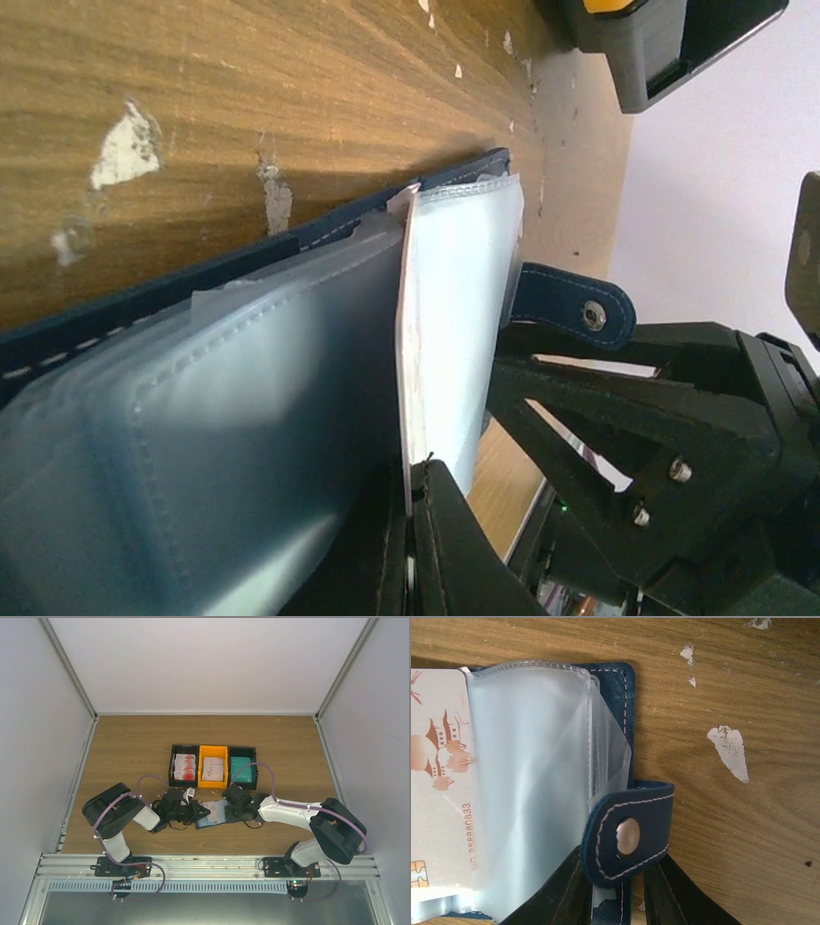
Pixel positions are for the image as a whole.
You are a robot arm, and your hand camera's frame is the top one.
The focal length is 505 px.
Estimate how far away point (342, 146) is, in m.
0.086
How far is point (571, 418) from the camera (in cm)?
18.2
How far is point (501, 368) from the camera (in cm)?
15.8
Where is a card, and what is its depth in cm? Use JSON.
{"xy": [406, 333], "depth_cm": 8.3}
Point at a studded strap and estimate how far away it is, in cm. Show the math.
Location: (577, 308)
Edges: (568, 333), (584, 276)
Apparent size = √((584 − 568)² + (333 − 276)²) = 59 px
Real size ≈ 2.0 cm
Distance = focal length × real size / apparent size = 505 × 2.0 / 59 = 17.1 cm
